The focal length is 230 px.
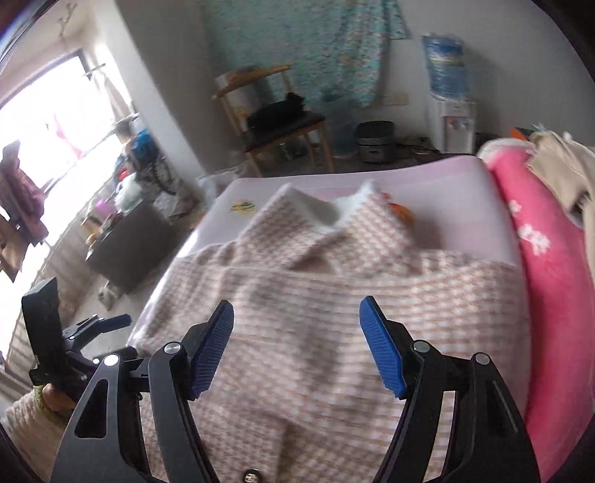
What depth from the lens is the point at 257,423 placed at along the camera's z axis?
0.535 ft

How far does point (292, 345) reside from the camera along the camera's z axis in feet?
0.699

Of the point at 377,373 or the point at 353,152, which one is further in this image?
the point at 353,152

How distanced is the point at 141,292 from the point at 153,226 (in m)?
0.426

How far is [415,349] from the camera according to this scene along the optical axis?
0.220ft

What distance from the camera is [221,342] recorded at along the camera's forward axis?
0.095 meters

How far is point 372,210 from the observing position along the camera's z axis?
27.0cm

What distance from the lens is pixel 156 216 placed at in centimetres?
118.8

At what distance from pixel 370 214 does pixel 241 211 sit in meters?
0.278

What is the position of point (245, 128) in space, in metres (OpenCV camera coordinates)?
(-0.277, -0.657, 1.144)

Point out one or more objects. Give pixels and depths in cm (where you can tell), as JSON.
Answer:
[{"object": "beige-and-white houndstooth coat", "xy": [335, 316], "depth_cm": 22.7}, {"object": "pink flowered blanket", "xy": [539, 260]}]

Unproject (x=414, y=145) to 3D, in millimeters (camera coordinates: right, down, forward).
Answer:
(788, -665, 1263)

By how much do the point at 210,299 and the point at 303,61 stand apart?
1.517m

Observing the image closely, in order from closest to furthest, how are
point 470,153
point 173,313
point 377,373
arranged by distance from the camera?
1. point 377,373
2. point 173,313
3. point 470,153

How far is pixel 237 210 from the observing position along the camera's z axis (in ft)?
1.514

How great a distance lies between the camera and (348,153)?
1.432 metres

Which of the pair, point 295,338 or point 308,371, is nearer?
point 308,371

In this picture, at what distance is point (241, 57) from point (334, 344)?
174.9cm
